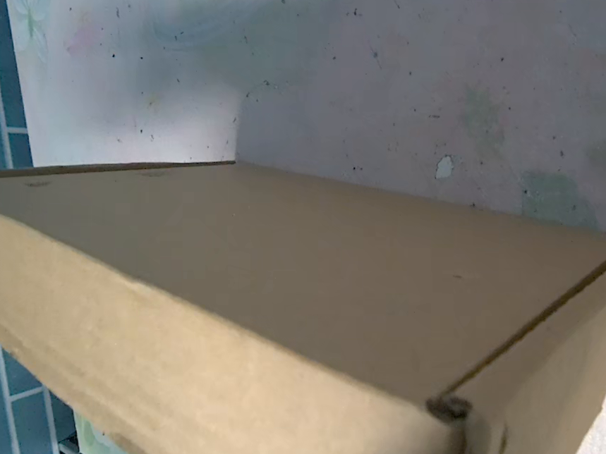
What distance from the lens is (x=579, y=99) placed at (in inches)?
7.58

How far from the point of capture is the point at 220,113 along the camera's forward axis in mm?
387

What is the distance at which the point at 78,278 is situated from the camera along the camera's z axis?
16.3 cm

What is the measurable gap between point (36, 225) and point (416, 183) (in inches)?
6.63

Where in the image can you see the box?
[280, 296]

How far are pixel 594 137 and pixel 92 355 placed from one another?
205mm

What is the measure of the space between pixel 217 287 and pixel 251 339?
0.088 feet

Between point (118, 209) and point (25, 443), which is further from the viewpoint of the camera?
point (25, 443)

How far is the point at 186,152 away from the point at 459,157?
252 millimetres

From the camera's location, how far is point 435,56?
24.6 centimetres

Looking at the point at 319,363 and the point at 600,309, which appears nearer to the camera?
the point at 319,363

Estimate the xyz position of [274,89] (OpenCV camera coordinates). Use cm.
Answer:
(-1.5, -8.5, 34.0)

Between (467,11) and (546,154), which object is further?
(467,11)

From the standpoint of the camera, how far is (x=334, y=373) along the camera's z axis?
0.290 feet

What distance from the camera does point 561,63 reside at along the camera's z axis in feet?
0.65

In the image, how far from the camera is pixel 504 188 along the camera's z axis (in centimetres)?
22.2

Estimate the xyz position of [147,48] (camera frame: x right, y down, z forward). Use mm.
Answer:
(-121, -137, 451)

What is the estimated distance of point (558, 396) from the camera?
9.7 centimetres
